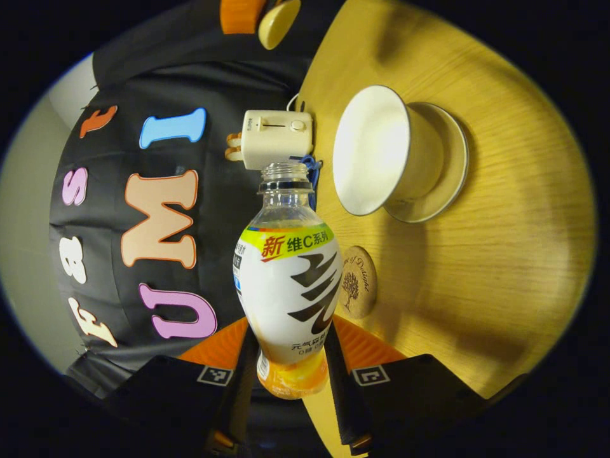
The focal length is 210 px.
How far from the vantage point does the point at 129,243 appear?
503 mm

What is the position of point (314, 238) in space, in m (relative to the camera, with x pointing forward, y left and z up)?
(0.086, -0.004, -0.004)

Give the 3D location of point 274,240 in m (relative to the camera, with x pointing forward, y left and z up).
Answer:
(0.083, 0.013, -0.005)

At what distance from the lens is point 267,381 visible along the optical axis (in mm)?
108

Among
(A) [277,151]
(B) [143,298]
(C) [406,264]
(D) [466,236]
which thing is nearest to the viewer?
(D) [466,236]

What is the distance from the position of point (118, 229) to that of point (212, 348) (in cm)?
73.9

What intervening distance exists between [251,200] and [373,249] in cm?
50.3

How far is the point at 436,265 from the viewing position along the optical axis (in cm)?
11.2

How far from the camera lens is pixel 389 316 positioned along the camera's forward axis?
152 mm

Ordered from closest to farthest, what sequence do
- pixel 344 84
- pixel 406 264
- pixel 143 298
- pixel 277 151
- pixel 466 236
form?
pixel 466 236
pixel 406 264
pixel 344 84
pixel 277 151
pixel 143 298

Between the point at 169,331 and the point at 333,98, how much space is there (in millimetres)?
891

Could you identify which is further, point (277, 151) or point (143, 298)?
point (143, 298)

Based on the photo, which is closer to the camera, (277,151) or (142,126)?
(277,151)

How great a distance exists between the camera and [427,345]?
3.98 inches

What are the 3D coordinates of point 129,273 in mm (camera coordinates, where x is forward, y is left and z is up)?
(502, 612, -175)

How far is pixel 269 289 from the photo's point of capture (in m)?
0.082

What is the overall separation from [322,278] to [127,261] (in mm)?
750

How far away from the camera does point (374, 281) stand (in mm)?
179

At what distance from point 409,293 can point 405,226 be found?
0.194 feet

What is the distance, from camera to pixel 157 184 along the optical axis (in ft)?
1.766

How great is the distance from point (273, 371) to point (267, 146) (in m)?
0.389

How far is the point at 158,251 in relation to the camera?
53.1cm

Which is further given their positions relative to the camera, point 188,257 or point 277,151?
point 188,257
